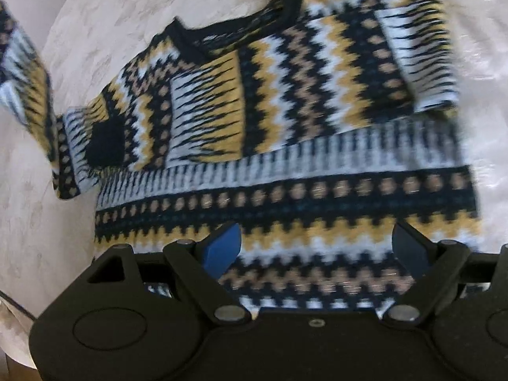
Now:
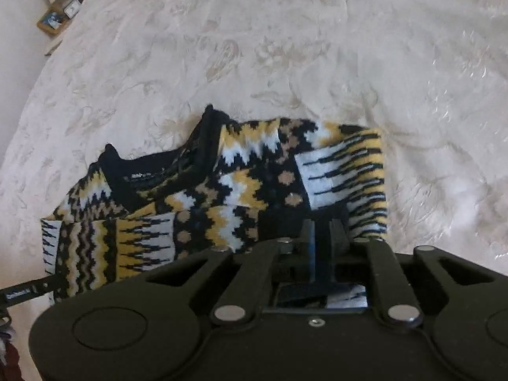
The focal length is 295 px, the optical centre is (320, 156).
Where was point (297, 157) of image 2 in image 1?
[377, 12]
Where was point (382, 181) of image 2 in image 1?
[449, 31]
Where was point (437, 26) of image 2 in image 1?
out of view
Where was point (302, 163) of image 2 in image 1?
[382, 16]
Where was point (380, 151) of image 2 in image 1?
[444, 12]
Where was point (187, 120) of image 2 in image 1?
out of view
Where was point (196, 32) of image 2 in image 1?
out of view
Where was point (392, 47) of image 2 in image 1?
out of view
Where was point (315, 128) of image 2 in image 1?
out of view
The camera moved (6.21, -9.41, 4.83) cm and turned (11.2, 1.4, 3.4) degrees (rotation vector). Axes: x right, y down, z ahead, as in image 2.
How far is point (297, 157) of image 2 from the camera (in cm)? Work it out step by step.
In image 1: (377, 12)
Lens distortion: too large to triangulate
Estimated depth ≈ 24.4 cm
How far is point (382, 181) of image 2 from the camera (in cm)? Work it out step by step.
In image 1: (449, 31)
Lens distortion: too large to triangulate
Estimated depth ≈ 21.6 cm
